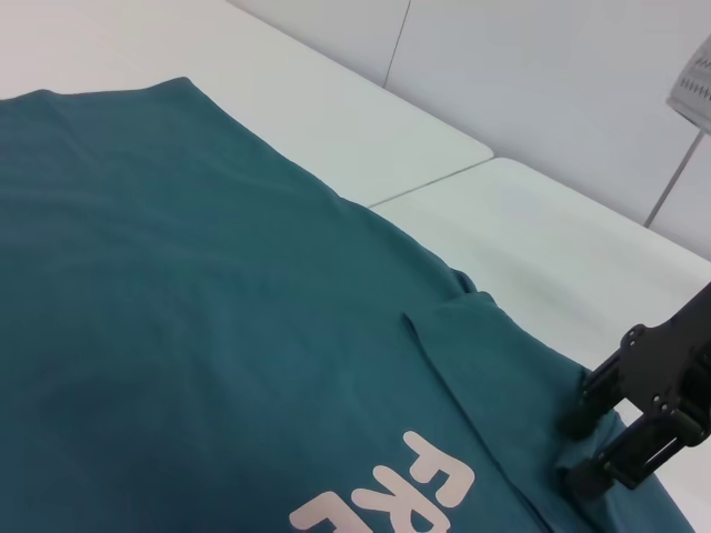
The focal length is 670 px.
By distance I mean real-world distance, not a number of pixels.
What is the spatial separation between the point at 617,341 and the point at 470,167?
0.30m

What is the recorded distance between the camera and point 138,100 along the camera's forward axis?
0.67 meters

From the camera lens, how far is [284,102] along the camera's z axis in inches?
30.73

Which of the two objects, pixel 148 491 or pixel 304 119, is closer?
pixel 148 491

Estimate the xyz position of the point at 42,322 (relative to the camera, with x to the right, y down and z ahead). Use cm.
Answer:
(-17.6, 3.0, 39.4)

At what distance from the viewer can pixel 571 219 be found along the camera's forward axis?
732 millimetres

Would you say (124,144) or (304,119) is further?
(304,119)

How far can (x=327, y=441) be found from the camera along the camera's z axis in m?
0.38

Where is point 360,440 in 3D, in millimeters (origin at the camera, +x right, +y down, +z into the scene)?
(7, 96, 385)

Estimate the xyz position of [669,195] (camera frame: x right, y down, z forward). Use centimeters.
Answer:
(35.4, -8.3, 75.4)

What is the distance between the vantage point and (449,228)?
0.64 meters

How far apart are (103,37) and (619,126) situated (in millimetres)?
595

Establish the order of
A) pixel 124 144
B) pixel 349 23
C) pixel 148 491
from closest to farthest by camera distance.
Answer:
1. pixel 148 491
2. pixel 124 144
3. pixel 349 23

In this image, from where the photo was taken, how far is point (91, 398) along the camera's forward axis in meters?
0.36

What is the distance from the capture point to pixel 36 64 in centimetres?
67.7

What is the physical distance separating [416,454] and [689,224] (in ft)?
1.70

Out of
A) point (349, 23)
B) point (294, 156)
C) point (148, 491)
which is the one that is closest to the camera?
point (148, 491)

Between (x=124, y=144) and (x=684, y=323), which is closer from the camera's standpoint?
(x=684, y=323)

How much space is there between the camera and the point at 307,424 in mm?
383

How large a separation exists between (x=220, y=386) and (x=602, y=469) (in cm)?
21.5

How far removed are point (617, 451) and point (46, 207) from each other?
40.1 centimetres

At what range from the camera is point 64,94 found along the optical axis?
0.64 metres

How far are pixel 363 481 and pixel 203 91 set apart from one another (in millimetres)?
513
